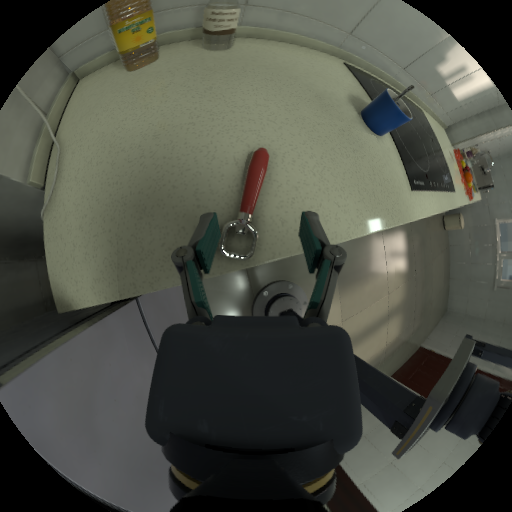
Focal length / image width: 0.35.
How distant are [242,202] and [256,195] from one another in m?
0.02

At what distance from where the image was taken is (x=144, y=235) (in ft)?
0.59

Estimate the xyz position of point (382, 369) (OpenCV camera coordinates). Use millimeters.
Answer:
(1443, 1295, 1364)

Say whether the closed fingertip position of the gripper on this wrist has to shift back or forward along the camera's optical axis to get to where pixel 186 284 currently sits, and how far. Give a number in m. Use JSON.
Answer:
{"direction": "back", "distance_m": 0.049}

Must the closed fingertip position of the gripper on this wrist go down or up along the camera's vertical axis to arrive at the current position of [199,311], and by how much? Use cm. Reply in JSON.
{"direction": "down", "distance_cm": 4.7}

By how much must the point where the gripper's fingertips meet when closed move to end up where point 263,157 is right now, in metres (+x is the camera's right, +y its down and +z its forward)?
(0.006, -0.096, 0.052)

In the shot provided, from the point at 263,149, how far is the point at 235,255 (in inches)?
5.23

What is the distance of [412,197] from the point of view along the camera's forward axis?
0.944 ft

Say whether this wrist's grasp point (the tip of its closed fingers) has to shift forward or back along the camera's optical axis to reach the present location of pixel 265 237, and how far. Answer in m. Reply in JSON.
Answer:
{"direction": "forward", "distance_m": 0.077}

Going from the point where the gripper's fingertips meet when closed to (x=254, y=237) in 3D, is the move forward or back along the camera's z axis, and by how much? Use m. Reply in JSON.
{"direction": "forward", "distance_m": 0.068}

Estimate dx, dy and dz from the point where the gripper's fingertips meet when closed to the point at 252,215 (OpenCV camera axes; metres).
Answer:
(-0.007, -0.029, 0.074)

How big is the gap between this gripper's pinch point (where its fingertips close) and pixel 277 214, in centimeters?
9.0

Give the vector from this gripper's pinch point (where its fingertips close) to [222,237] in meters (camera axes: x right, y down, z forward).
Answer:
(-0.039, -0.001, 0.056)

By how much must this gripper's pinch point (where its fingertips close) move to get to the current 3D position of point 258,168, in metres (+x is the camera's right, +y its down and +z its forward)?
(0.000, -0.080, 0.051)

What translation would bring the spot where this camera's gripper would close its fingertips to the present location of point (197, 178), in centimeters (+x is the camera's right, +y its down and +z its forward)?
(-7.3, -7.5, 5.8)

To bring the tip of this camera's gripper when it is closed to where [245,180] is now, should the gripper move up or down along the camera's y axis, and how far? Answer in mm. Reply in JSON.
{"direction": "up", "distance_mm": 68}

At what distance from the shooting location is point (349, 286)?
1184mm

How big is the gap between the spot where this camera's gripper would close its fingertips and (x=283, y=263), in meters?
0.95

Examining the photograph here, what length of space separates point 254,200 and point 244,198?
11 millimetres

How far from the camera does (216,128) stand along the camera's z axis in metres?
0.20
